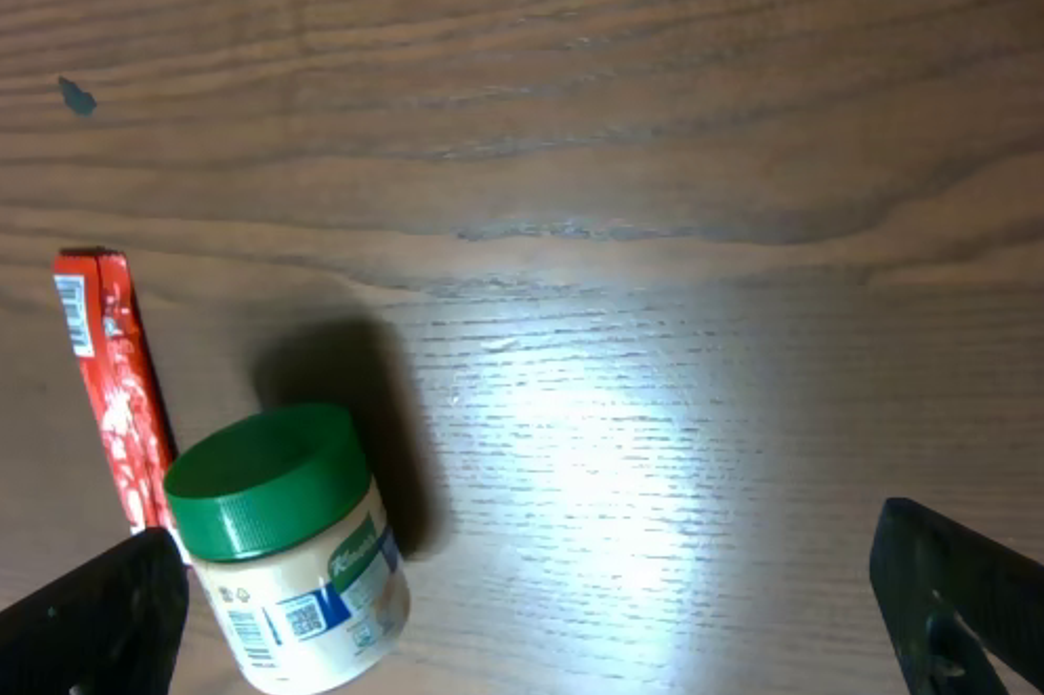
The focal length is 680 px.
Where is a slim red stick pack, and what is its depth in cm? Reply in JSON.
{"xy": [114, 381], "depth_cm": 28.0}
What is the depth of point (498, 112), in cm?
20.7
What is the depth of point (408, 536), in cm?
27.8
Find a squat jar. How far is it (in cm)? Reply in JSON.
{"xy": [290, 549], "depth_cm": 21.3}
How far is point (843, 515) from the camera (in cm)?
22.5
